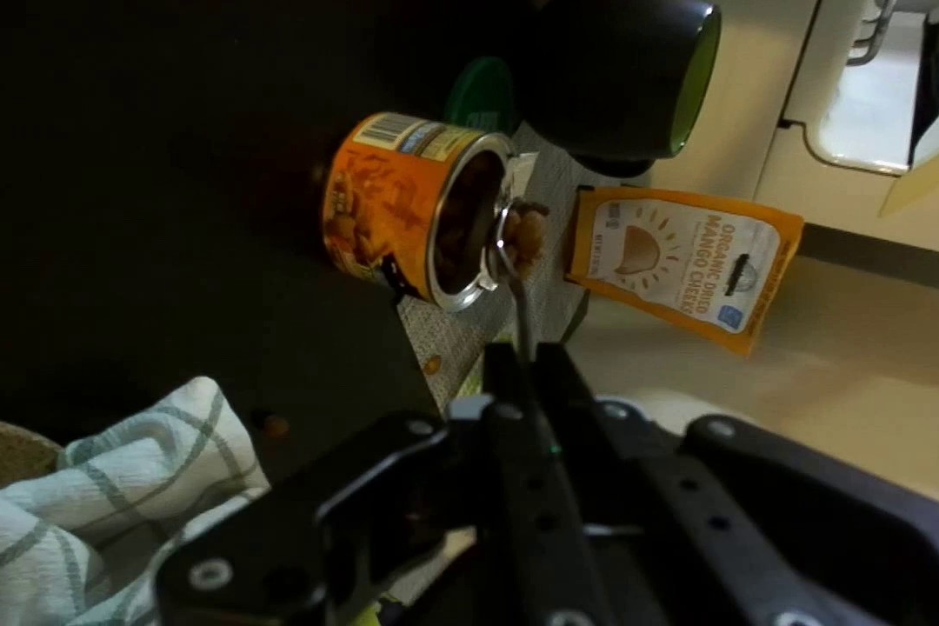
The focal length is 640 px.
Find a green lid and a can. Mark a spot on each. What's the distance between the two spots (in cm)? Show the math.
Green lid: pixel (481, 107), depth ~ 38.6 cm
Can: pixel (419, 176), depth ~ 27.1 cm
Difference across the image ~ 7.8 cm
Depth difference = 38.6 - 27.1 = 11.5 cm
Distance = sqrt(difference across the image**2 + depth difference**2) = sqrt(7.8**2 + 11.5**2) = 13.9 cm
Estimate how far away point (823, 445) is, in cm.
62.9
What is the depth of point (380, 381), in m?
0.399
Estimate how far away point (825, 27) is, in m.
0.606
